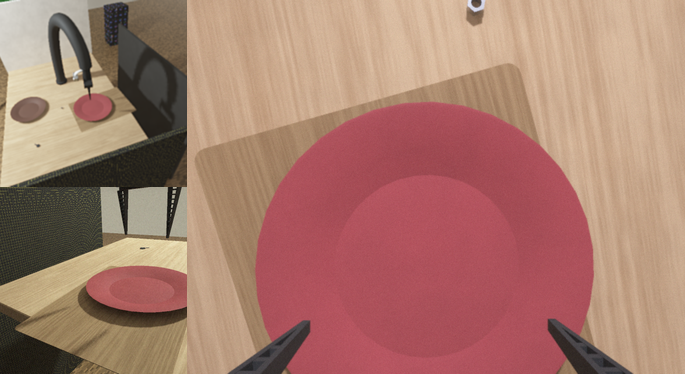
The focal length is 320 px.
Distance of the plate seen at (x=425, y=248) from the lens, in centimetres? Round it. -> 25 centimeters
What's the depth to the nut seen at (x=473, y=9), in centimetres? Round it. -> 25 centimeters
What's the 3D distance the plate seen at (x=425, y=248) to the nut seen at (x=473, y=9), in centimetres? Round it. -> 19 centimeters
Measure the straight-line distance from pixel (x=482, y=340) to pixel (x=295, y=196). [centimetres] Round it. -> 19 centimeters
